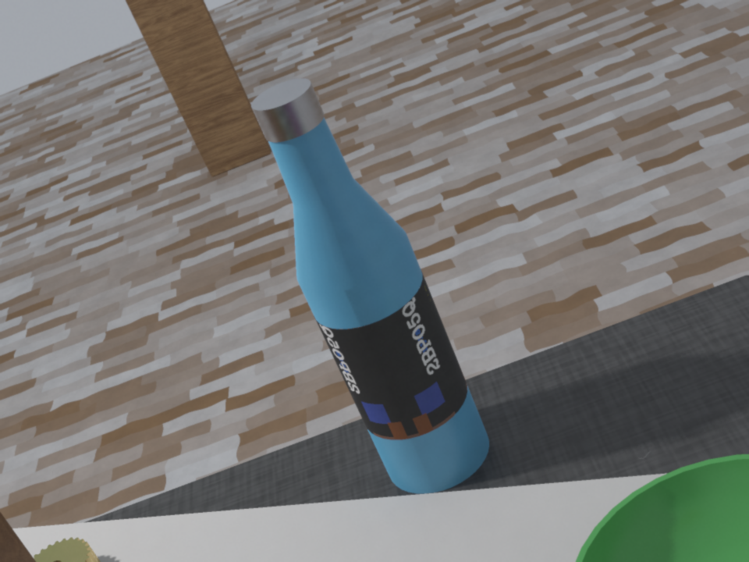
(1) The bottle located at column 372, row 304 — depth? (in metres) Format: JSON
Solution: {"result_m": 0.6}
(2) From where the camera stands, is pixel column 26, row 418 or pixel column 434, row 112 closer? Format: JSON
Solution: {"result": "pixel column 26, row 418"}
(3) Could you check if pixel column 443, row 461 is closer to the camera than 0.89 metres? Format: JSON
Solution: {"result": true}
(4) Tell me the distance from the viewpoint to pixel column 349, row 311. (in metres) Format: JSON
Solution: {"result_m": 0.6}
(5) distance camera pixel column 419, row 167
(in metres) Format: JSON
Solution: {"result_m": 2.8}
(6) Would you say pixel column 296, row 425 is behind pixel column 660, row 500, depth-wise, from the camera's view? Format: JSON
Solution: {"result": true}
(7) What's the 3D distance the bottle located at column 372, row 304 to pixel column 26, row 418? (in metres) Format: JSON
Solution: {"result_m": 2.1}
(8) Pixel column 419, row 167 from pixel column 349, row 311, distance? (in metres) Format: JSON
Solution: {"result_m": 2.3}
